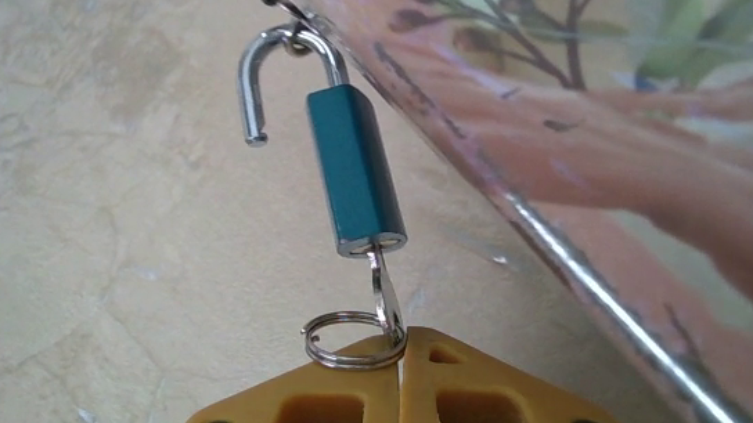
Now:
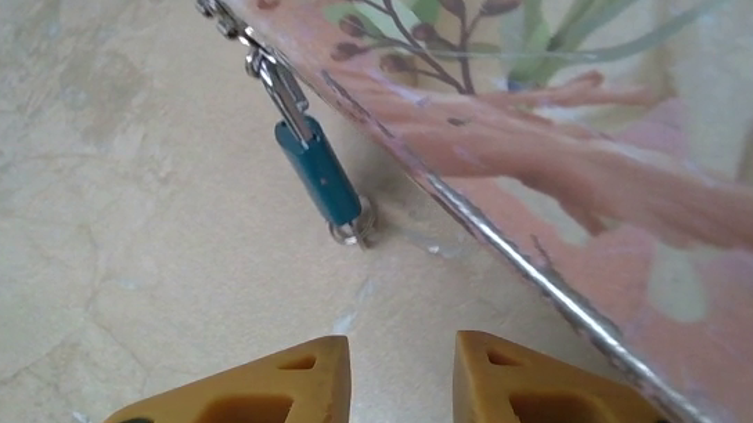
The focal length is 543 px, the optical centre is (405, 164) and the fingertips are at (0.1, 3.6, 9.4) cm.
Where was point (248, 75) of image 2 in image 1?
[289, 54]
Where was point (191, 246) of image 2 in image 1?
[220, 238]
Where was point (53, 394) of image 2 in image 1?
[59, 388]
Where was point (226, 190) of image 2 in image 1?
[262, 178]
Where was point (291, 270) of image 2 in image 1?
[330, 272]
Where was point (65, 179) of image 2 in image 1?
[90, 157]
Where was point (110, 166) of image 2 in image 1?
[137, 147]
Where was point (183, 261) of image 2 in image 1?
[209, 254]
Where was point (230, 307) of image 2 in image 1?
[259, 308]
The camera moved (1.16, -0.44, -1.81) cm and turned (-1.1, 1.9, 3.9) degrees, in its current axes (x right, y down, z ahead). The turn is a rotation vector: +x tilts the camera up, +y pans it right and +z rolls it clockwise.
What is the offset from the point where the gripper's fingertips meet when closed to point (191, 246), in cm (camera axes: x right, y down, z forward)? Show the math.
Same point in image 1: (220, 238)
Lens distortion: small
With the camera's turn undone = (220, 238) rotated by (1.1, -1.9, -3.9) degrees = (205, 241)
Parallax in x = 205 - 191 = 14 px
Pixels from centre = 205 - 405 = -200 px
Depth = (focal length * move right - pixels from centre * move ahead) / parallax = (543 * 1.16 - (-200) * (-1.81)) / 14 = (629.88 - 362) / 14 = 267.88 / 14 = 19.1 cm
Right of the camera = (x - centre x) * depth / focal length = (191 - 405) * 19.1 / 543 = -7.5 cm
Down from the camera = (y - centre y) * depth / focal length = (246 - 164) * 19.1 / 543 = 2.9 cm
Offset = (right, down, depth) - fingertips = (-7.5, 2.9, 19.1) - (0.1, 3.6, 9.4) = (-7.6, -0.7, 9.7) cm
Is that point where the fingertips would close? no
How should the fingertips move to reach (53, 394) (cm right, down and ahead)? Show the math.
Same point in image 1: (59, 388)
Lens distortion: small
With the camera's turn undone = (59, 388) rotated by (1.1, -1.9, -3.9) degrees = (52, 404)
Parallax in y = 404 - 394 = 10 px
Pixels from centre = 404 - 164 = 240 px
Depth = (focal length * move down - pixels from centre * move ahead) / parallax = (543 * (-0.44) - 240 * (-1.81)) / 10 = (-238.92 - (-434.4)) / 10 = 195.48 / 10 = 19.5 cm
Right of the camera ≈ -12.8 cm
Down from the camera ≈ 8.4 cm
Offset = (right, down, depth) - fingertips = (-12.8, 8.4, 19.5) - (0.1, 3.6, 9.4) = (-12.9, 4.8, 10.1) cm
Is that point where the fingertips would close? no
